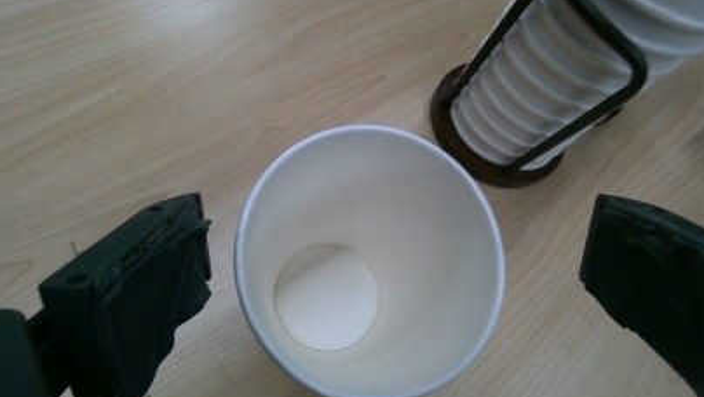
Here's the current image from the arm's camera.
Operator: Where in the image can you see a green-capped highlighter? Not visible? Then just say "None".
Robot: None
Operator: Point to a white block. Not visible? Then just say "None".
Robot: None
